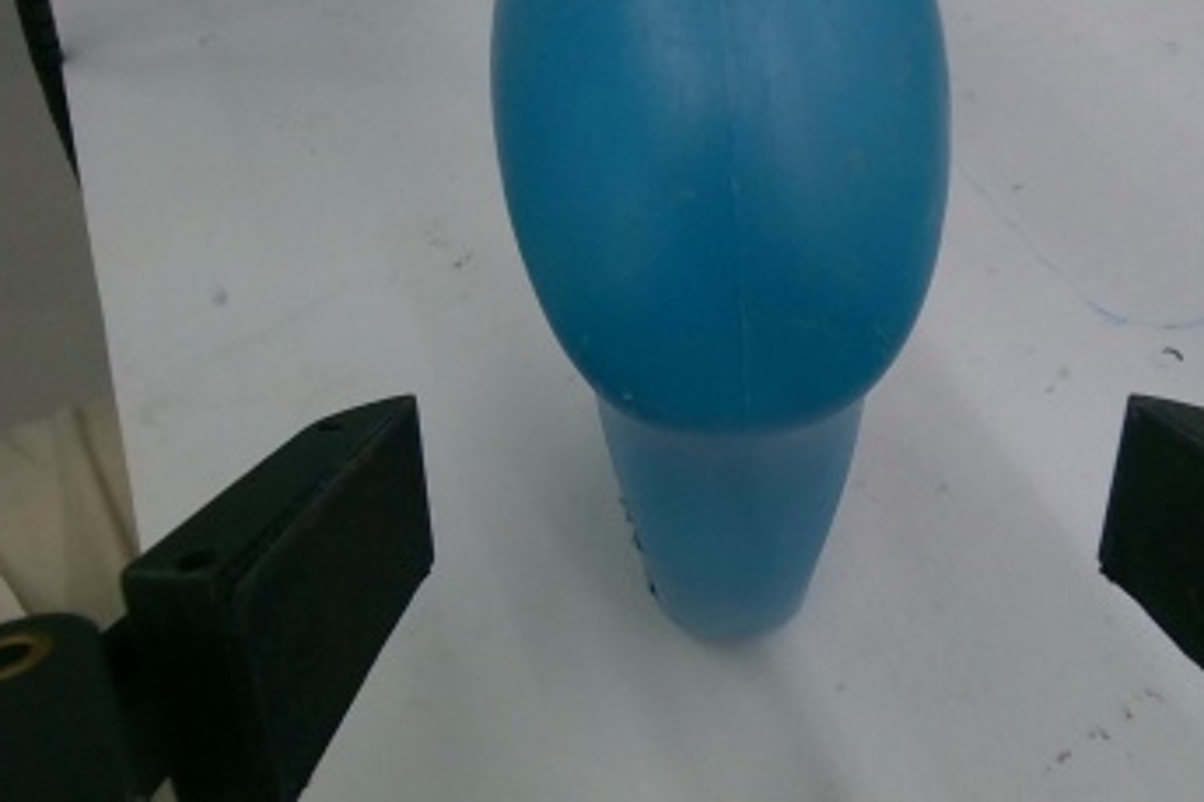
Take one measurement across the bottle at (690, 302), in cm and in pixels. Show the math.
True size ≈ 4.3 cm
Edge pixels: (540, 302), (922, 302)
Apparent size = 922 - 540 = 382 px
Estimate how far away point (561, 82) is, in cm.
7.7
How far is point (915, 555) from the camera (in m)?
0.210
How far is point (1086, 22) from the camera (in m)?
0.299
